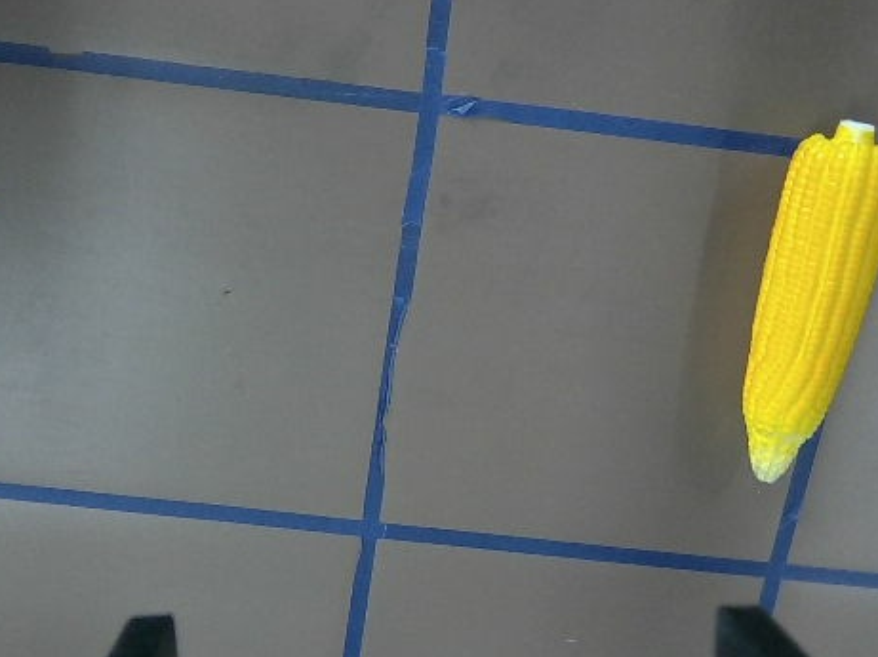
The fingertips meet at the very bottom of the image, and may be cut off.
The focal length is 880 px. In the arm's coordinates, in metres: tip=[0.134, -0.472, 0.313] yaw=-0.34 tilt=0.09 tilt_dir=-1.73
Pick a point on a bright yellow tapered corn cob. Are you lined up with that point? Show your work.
Bright yellow tapered corn cob: at (823, 313)
Going straight down, the gripper lands at: (392, 309)
Offset right in the picture ≈ 0.207 m
Offset up in the picture ≈ 0.001 m
Picture right, in the arm's axes = (cos(yaw), sin(yaw)) = (cos(-0.34), sin(-0.34)) = (0.943, -0.333)
Picture up, in the arm's axes = (-sin(yaw), cos(yaw)) = (0.333, 0.943)
Move = offset right * picture right + offset up * picture up = 0.207 * (0.943, -0.333) + 0.001 * (0.333, 0.943) = (0.196, -0.068) m
Target = tip + move = (0.134, -0.472) + (0.196, -0.068) = (0.330, -0.540) m
Length of the move = sqrt(0.196^2 + (-0.068)^2) = 0.207 m
Lined up (within 0.02 m)? 0.207 >= 0.02, so no
